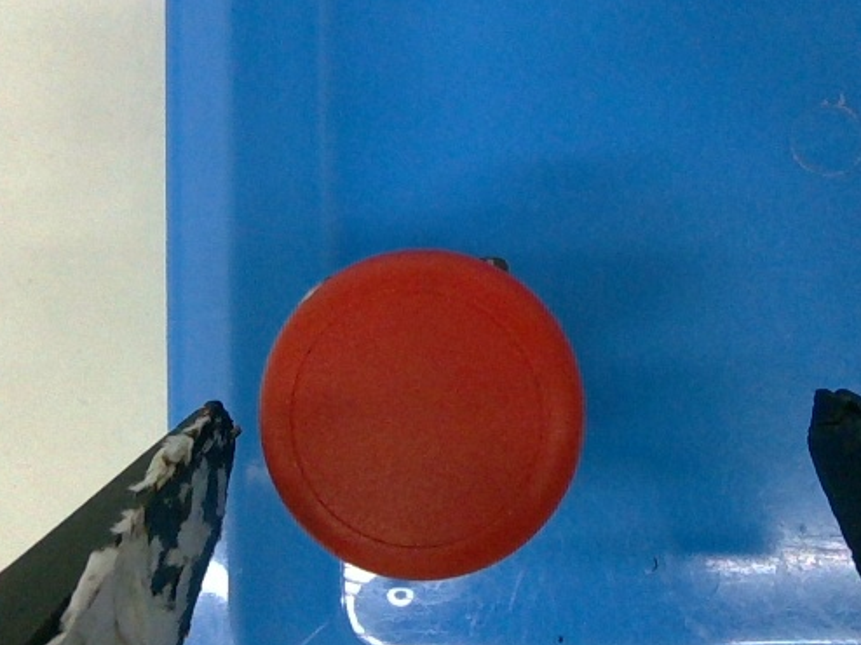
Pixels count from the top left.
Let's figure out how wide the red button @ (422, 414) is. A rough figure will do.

My estimate is 0.04 m.

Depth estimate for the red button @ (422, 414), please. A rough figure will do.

It's 0.08 m away.

